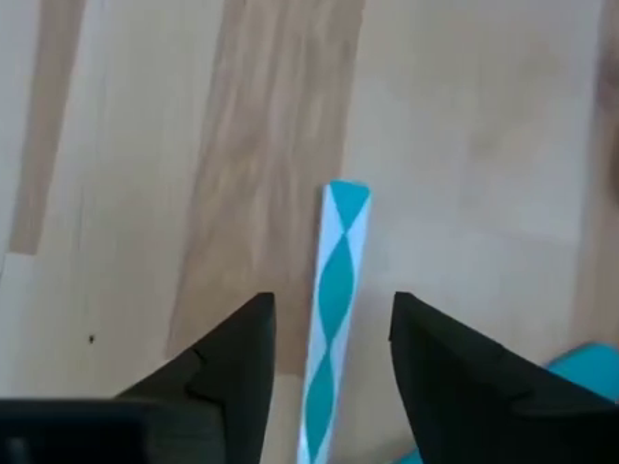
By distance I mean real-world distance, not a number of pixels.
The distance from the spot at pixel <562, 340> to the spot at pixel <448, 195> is 6.2 centimeters.
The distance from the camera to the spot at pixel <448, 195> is 14.9 centimeters.
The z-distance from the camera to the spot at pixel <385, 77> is 14.9 centimeters.
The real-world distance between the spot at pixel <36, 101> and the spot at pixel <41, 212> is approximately 3.5 centimeters.
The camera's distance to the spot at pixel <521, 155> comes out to 15.3 centimeters.
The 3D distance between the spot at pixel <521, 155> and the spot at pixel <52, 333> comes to 16.1 centimeters.
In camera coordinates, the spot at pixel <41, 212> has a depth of 13.2 centimeters.
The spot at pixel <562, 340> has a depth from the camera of 15.0 centimeters.
